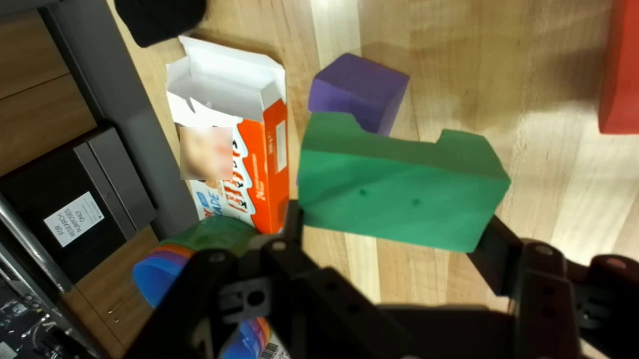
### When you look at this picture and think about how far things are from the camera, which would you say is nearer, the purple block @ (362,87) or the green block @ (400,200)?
The green block.

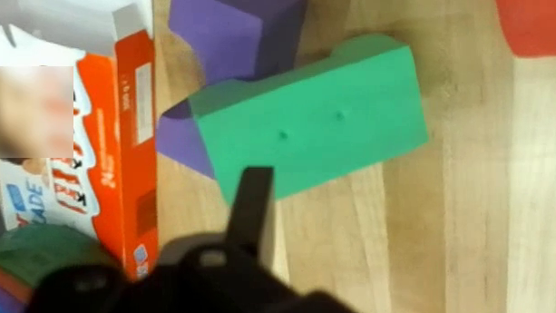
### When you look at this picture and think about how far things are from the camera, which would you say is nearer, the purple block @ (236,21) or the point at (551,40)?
The point at (551,40).

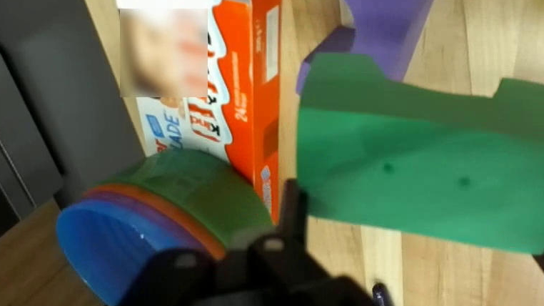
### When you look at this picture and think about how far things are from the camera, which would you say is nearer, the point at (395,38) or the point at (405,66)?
The point at (395,38).

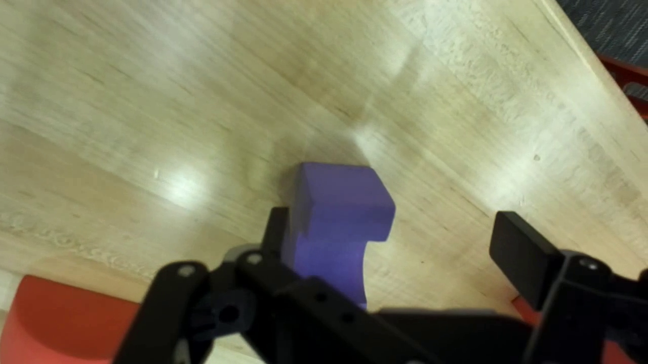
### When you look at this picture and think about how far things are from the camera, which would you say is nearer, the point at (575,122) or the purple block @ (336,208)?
The purple block @ (336,208).

